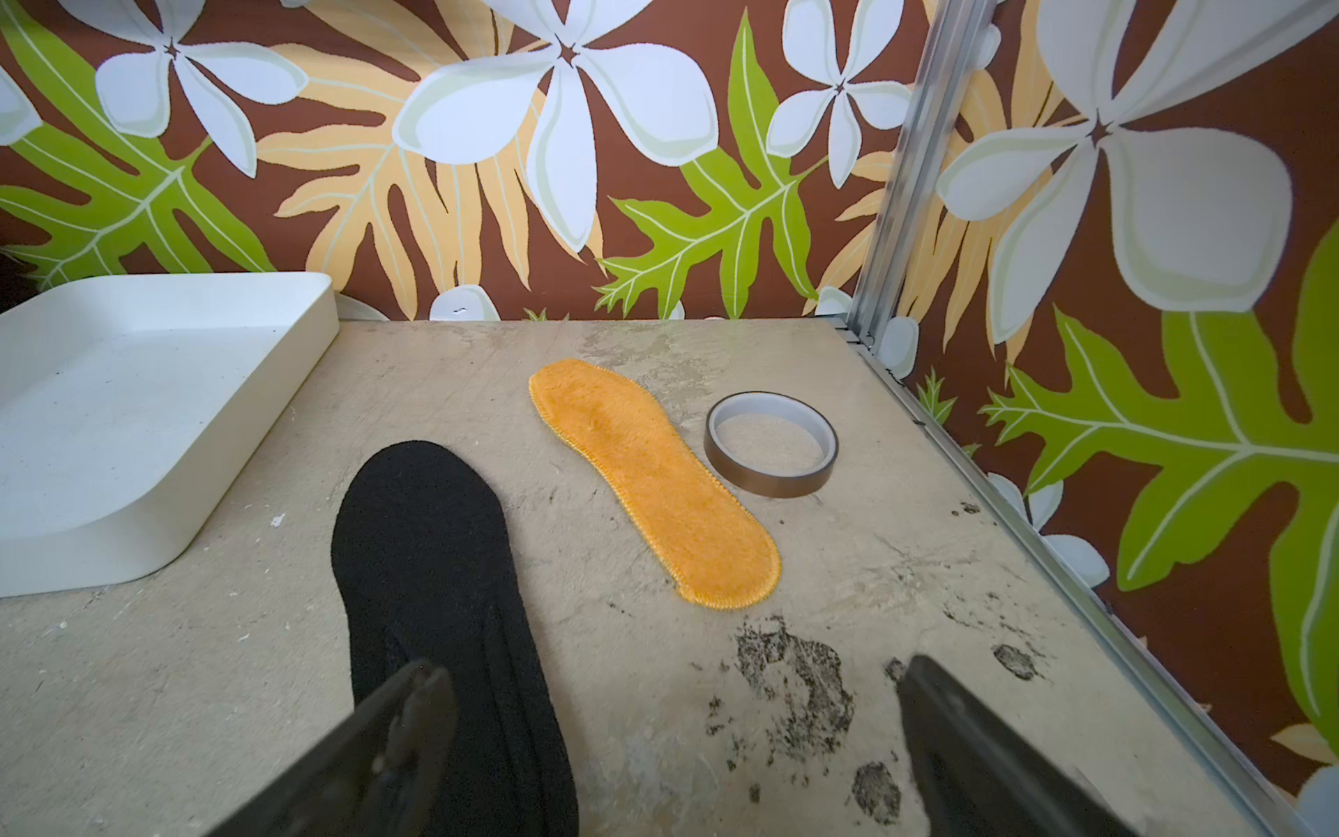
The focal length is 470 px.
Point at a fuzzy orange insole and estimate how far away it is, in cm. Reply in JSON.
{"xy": [713, 545], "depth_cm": 25.0}
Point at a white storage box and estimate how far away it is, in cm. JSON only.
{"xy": [150, 370], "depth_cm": 34.9}
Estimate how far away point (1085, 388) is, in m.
0.312
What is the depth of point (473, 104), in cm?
37.0
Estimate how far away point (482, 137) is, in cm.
38.3
